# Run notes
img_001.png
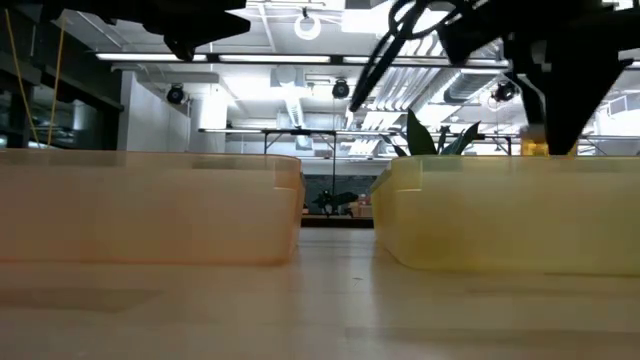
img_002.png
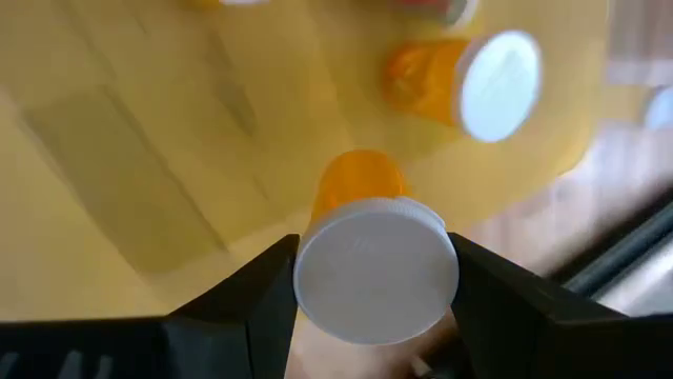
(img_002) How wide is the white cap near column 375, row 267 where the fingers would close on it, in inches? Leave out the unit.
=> 1.7
